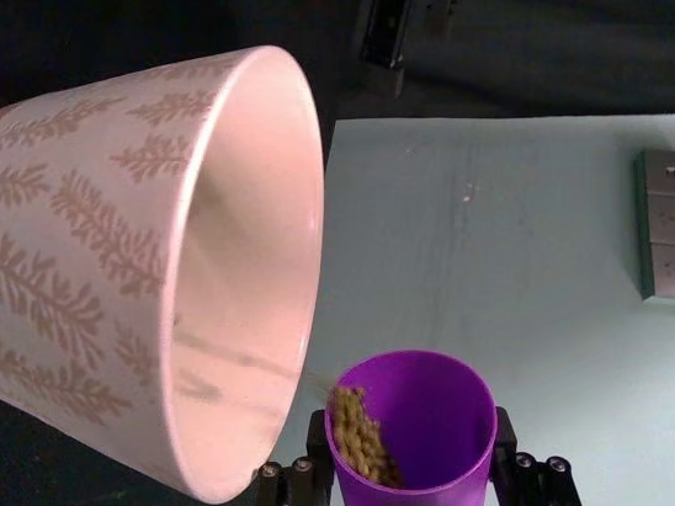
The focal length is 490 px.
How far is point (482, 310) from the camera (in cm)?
78.3
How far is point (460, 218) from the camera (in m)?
0.843
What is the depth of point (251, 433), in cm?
17.0
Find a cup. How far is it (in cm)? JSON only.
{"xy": [152, 198], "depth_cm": 9.3}
